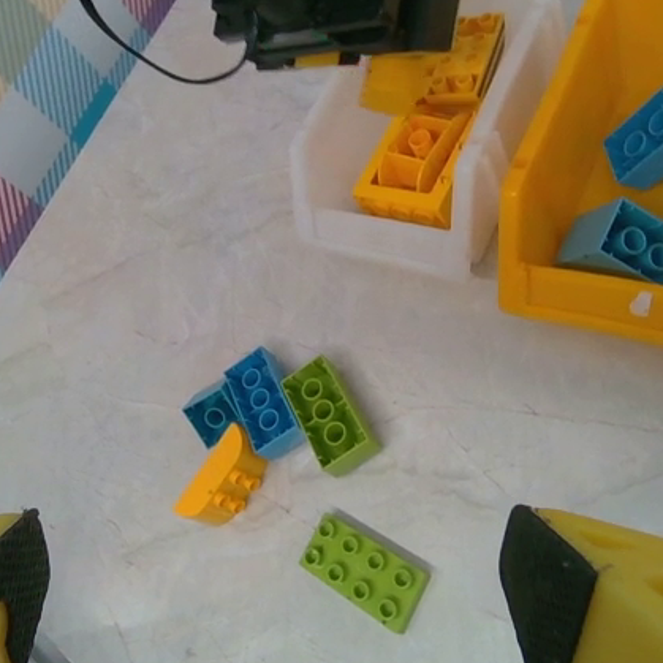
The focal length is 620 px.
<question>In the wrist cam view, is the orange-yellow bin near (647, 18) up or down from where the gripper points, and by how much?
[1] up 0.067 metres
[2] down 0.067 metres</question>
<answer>[1] up 0.067 metres</answer>
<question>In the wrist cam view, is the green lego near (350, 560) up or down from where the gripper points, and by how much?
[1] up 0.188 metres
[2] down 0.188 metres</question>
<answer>[2] down 0.188 metres</answer>
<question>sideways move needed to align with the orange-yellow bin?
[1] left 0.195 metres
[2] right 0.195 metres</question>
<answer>[2] right 0.195 metres</answer>
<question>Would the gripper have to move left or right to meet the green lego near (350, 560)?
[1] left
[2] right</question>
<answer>[2] right</answer>
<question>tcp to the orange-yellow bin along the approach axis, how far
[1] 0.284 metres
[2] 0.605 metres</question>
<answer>[1] 0.284 metres</answer>
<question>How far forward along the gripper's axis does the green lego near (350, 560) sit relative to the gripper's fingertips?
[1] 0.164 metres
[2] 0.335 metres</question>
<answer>[1] 0.164 metres</answer>
